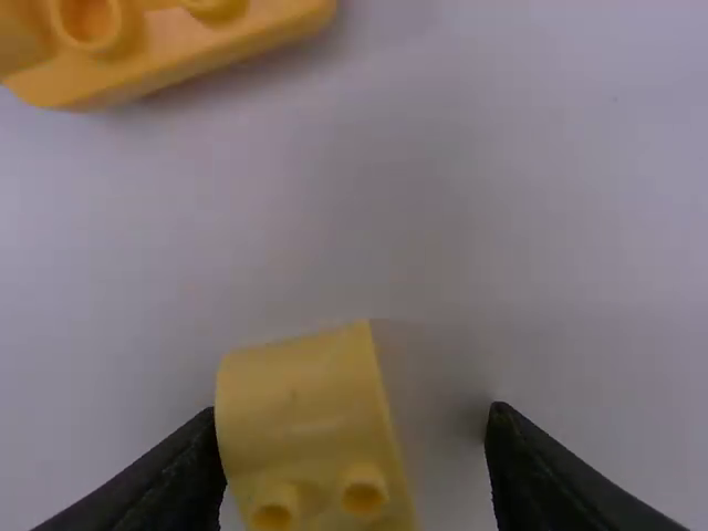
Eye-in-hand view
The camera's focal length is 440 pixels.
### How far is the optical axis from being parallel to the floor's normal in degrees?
14

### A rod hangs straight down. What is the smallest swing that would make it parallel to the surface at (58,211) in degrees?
90

